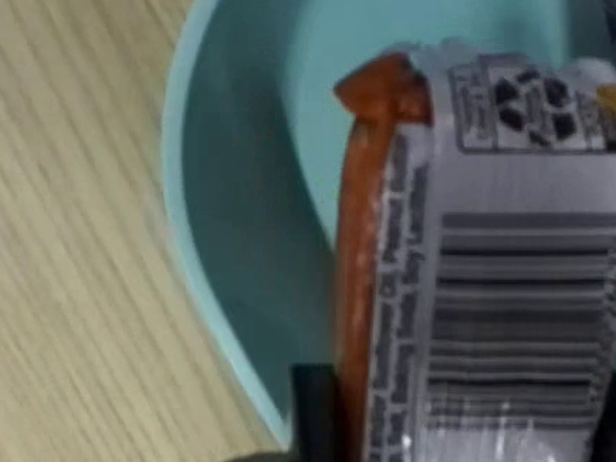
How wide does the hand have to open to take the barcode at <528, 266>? The span of the barcode at <528, 266> from edge to edge is 0.024 m.
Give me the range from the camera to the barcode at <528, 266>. In camera coordinates, the barcode at <528, 266> has a depth of 0.135 m.
